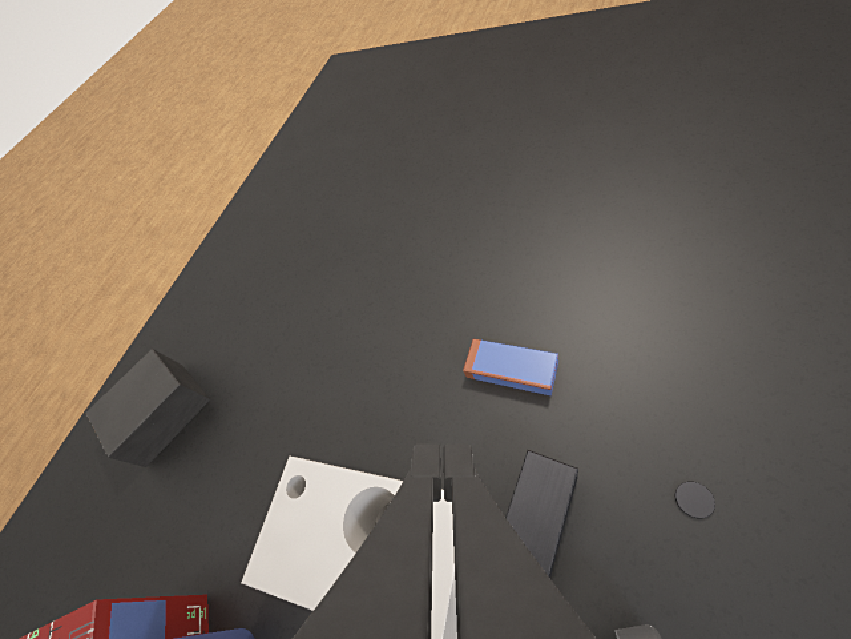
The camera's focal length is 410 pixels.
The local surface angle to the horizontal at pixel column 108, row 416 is 0°.
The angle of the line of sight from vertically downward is 36°.
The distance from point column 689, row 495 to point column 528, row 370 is 107 mm.
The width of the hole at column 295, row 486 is 13 mm.
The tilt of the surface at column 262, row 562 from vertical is 90°.
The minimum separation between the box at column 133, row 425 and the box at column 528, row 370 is 224 mm.
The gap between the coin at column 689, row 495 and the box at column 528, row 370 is 82 mm.
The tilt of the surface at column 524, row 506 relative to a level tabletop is 0°.
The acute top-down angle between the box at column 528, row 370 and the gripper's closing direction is 19°.
